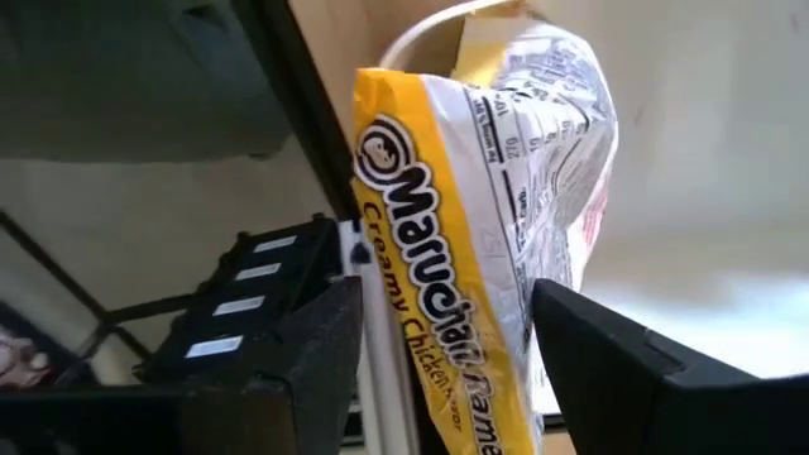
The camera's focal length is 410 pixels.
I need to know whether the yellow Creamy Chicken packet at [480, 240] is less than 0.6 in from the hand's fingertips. No.
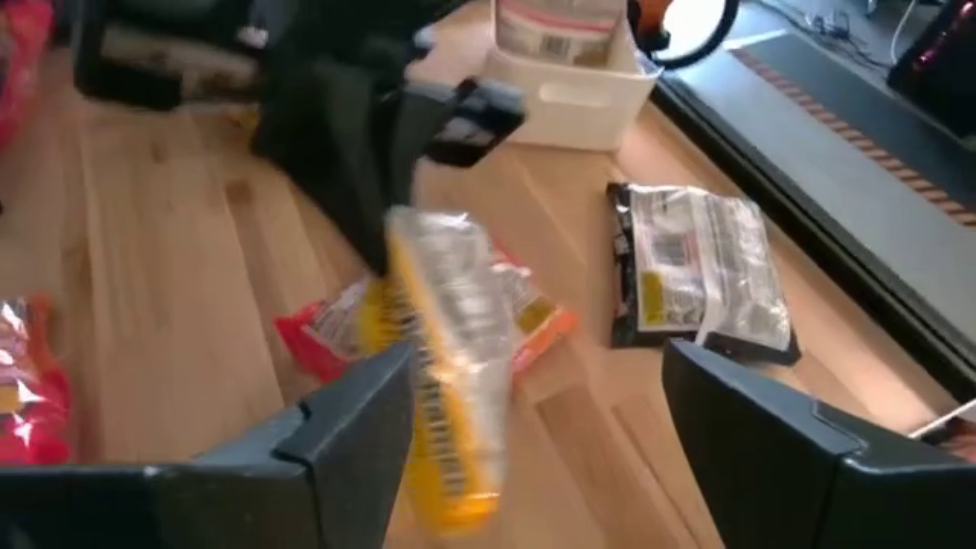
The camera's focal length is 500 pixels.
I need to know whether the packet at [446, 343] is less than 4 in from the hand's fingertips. Yes.
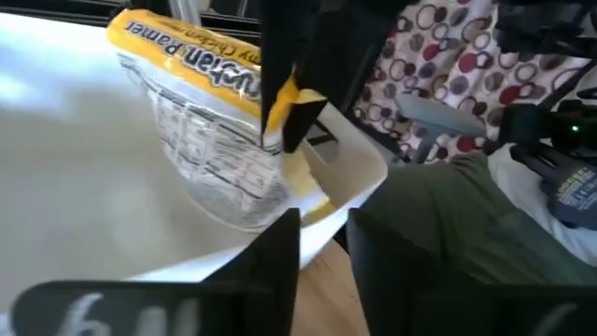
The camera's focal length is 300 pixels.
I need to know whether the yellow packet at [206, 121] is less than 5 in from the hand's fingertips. Yes.
